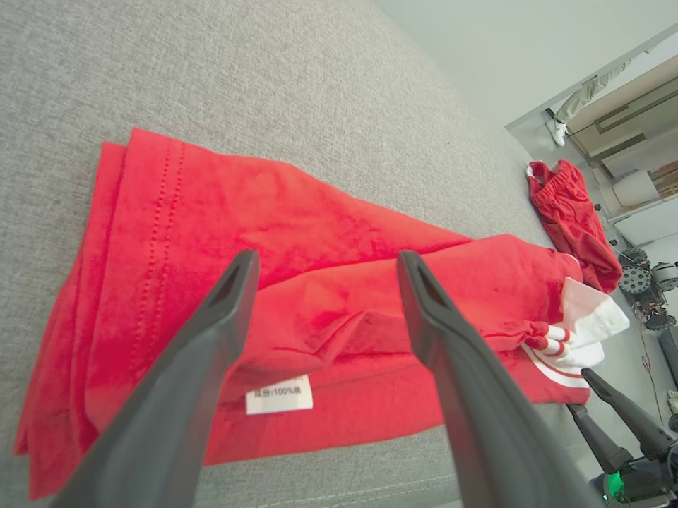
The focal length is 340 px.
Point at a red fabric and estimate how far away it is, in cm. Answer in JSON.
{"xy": [192, 205], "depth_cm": 12.1}
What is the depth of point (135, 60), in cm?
14.2
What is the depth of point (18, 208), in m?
0.108
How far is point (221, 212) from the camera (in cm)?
12.8
